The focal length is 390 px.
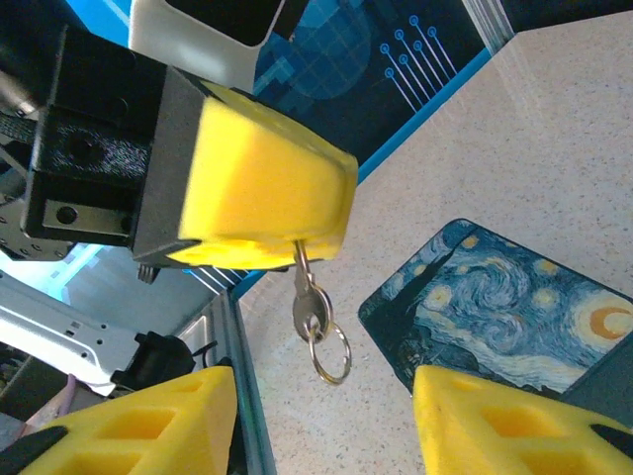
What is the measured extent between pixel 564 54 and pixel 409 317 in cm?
49.5

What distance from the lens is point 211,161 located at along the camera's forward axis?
0.295 ft

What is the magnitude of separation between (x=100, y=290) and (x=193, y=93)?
73.5 centimetres

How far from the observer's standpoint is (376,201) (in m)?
0.626

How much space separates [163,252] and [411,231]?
43.8 cm

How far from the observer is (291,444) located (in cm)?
39.9

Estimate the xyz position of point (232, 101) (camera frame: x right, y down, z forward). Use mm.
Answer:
(-22, -37, 101)

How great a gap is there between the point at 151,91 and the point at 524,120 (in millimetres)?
513

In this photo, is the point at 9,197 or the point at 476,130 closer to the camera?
the point at 9,197

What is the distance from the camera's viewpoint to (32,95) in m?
0.170

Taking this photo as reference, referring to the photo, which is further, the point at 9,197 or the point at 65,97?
the point at 9,197

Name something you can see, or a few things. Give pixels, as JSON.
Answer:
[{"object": "key", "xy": [305, 296]}]

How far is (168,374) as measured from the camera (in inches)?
17.01

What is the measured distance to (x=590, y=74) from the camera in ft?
1.575

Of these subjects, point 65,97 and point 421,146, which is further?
point 421,146

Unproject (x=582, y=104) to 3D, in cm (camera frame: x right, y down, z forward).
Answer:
(31.2, -16.2, 45.3)

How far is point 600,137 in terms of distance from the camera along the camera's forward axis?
400 millimetres

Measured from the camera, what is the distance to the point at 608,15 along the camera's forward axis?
543 mm
